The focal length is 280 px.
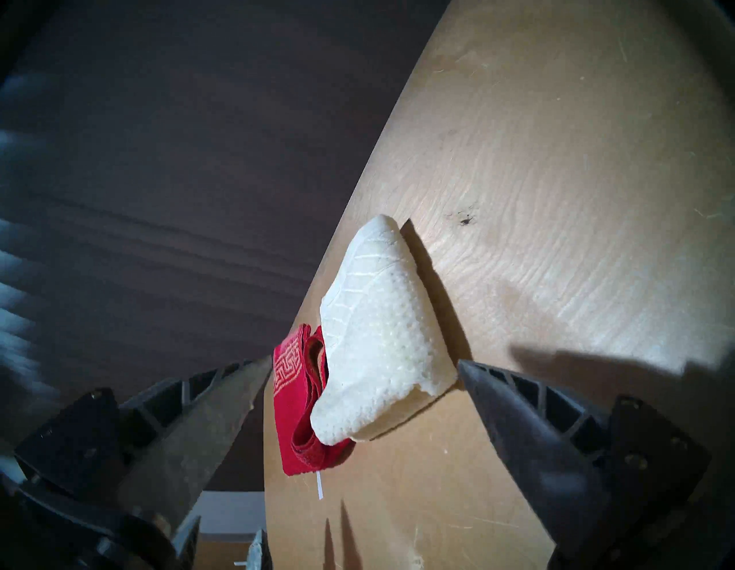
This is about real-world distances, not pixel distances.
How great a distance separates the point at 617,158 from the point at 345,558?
0.44 metres

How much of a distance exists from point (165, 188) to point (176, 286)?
437 millimetres

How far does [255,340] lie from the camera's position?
1.43 meters

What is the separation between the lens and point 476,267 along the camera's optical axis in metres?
0.21

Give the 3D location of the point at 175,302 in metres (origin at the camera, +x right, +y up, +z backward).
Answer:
(-0.841, -0.085, -1.179)

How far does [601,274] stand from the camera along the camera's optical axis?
0.13 metres

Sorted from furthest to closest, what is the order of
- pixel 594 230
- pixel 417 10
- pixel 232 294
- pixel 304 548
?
1. pixel 232 294
2. pixel 417 10
3. pixel 304 548
4. pixel 594 230

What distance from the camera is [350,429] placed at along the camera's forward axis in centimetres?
22.1

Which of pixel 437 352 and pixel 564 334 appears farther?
pixel 437 352

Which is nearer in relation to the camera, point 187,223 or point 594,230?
point 594,230

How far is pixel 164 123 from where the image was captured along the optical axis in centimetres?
76.0

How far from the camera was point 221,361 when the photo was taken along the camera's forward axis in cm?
148.4

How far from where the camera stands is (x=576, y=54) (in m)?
0.15

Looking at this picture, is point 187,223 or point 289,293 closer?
point 187,223

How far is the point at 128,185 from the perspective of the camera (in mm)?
842

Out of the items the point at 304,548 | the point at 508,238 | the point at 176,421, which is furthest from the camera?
the point at 304,548

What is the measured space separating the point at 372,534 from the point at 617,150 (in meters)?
0.37

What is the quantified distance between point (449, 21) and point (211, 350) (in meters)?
1.59

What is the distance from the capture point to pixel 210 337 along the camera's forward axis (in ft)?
4.44

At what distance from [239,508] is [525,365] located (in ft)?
5.23

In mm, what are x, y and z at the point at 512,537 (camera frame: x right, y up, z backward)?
(87, -149, -131)

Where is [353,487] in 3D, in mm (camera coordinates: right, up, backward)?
(-11, -226, -287)

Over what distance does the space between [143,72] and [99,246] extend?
68.6 cm
